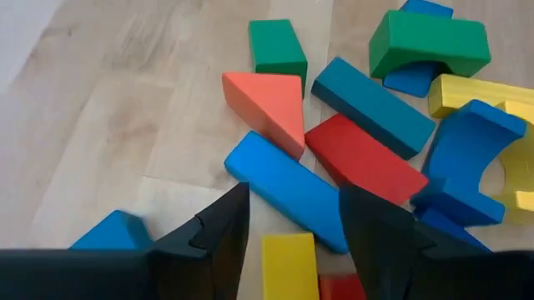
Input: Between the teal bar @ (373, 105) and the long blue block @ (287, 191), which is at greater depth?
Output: The teal bar
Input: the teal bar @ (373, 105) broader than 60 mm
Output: No
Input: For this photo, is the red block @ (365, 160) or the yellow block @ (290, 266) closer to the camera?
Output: The yellow block
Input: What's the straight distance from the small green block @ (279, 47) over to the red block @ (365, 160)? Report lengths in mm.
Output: 83 mm
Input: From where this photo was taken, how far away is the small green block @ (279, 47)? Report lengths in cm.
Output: 16.2 cm
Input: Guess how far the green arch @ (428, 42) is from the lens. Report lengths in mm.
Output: 156 mm
